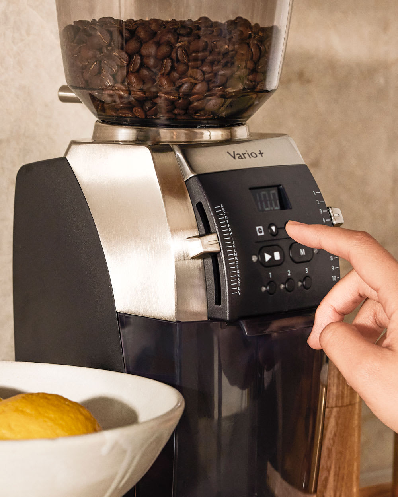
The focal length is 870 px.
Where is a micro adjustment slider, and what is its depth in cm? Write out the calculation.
Pixel: (203, 246)
Endpoints: (188, 249), (218, 242)
Size in pixels = √((218 − 188)² + (249 − 242)²) = 31 px
Actual size ≈ 1.5 cm
Distance = focal length × actual size ÷ size in pixels = 870 × 1.5 ÷ 31 = 42.1 cm
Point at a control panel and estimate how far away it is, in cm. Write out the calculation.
Pixel: (262, 240)
Endpoints: (244, 169), (277, 313)
Size in pixels = √((277 − 244)² + (313 − 169)²) = 148 px
Actual size ≈ 7.6 cm
Distance = focal length × actual size ÷ size in pixels = 870 × 7.6 ÷ 148 = 44.7 cm
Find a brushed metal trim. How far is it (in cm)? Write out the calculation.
Pixel: (142, 228)
Endpoints: (108, 143), (181, 319)
Size in pixels = √((181 − 108)² + (319 − 143)²) = 191 px
Actual size ≈ 9.6 cm
Distance = focal length × actual size ÷ size in pixels = 870 × 9.6 ÷ 191 = 43.7 cm
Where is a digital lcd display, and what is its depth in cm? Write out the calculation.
Pixel: (270, 198)
Endpoints: (252, 194), (289, 202)
Size in pixels = √((289 − 252)² + (202 − 194)²) = 38 px
Actual size ≈ 2.1 cm
Distance = focal length × actual size ÷ size in pixels = 870 × 2.1 ÷ 38 = 48.1 cm
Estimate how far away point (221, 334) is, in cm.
43.7
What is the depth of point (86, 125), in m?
0.623
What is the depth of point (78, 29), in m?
0.466
